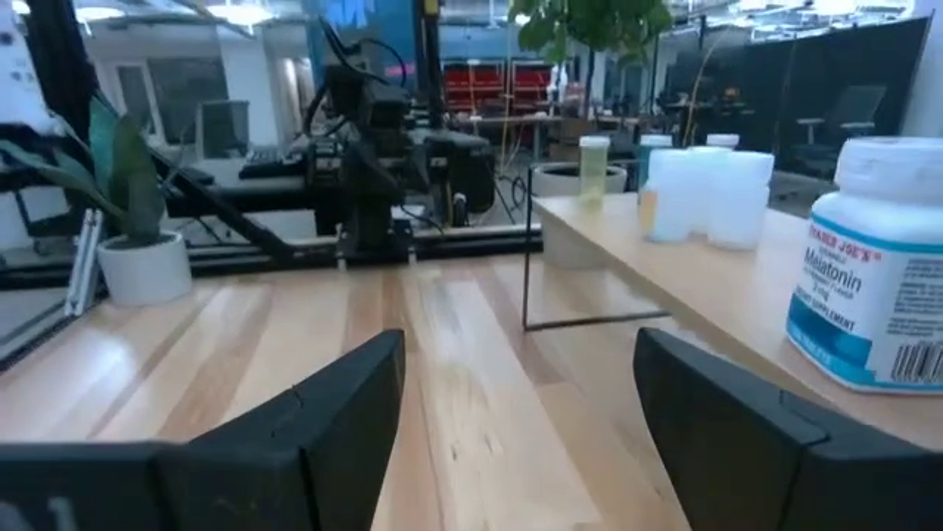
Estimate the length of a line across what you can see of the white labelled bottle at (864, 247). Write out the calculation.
Physical span ≈ 8.5 cm
Edges: (864, 137), (864, 390)
Span in pixels = 390 − 137 = 253 px
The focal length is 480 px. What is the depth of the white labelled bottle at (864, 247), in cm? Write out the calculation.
Depth = focal length × physical span ÷ span in pixels = 480 × 8.5 ÷ 253 = 16.1 cm
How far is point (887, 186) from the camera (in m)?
0.153
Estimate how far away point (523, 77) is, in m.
3.312
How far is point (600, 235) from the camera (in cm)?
34.9
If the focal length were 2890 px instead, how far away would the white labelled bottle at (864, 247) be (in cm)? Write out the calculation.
Depth = focal length × physical span ÷ span in pixels = 2890 × 8.5 ÷ 253 = 97.1 cm
